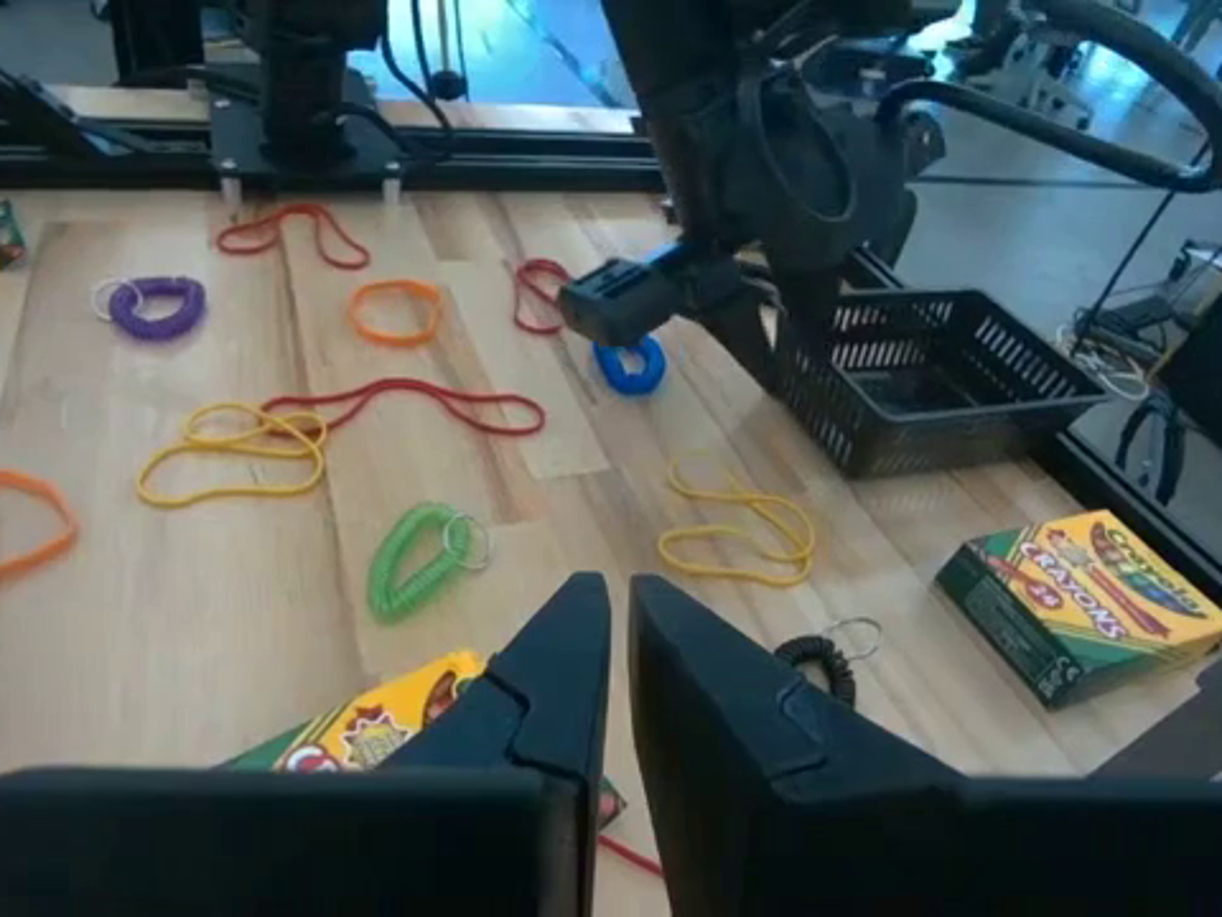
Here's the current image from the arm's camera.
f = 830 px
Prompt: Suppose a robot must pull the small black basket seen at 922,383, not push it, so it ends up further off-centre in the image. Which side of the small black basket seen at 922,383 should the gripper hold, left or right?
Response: Right

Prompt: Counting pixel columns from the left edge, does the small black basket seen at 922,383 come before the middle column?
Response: No

